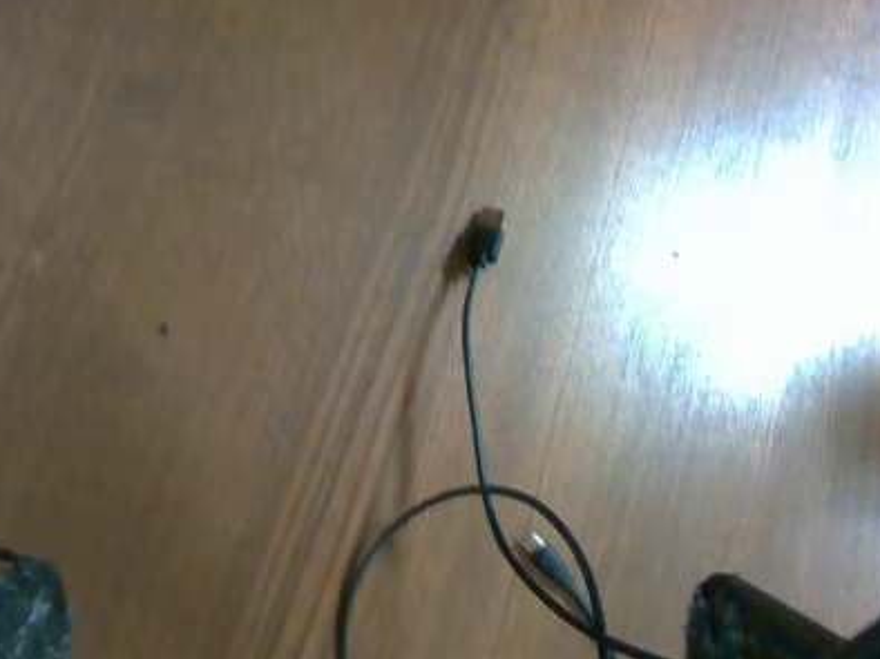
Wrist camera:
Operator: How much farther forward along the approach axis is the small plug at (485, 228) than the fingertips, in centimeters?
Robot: around 26.0 centimeters
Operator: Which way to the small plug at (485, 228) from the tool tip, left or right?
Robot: right
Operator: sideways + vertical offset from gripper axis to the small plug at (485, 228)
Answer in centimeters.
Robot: 4.3 centimeters right and 2.7 centimeters down
